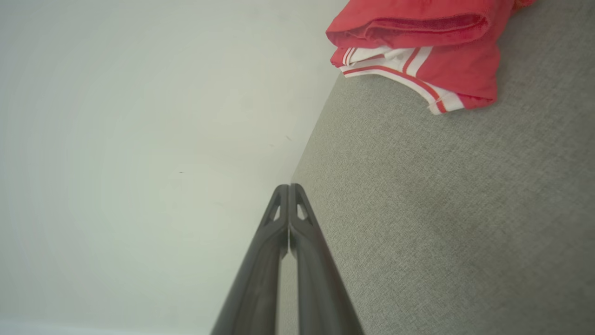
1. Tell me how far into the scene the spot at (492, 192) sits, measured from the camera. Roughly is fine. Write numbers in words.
one hundred thirty-five millimetres
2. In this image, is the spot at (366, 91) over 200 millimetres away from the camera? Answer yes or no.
yes
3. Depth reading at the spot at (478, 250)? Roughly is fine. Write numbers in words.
one hundred thirty-four millimetres
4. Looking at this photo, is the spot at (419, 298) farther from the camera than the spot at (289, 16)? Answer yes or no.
no
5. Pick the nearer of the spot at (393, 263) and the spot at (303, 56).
the spot at (393, 263)
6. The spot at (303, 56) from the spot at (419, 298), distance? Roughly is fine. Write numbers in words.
four hundred sixty-six millimetres
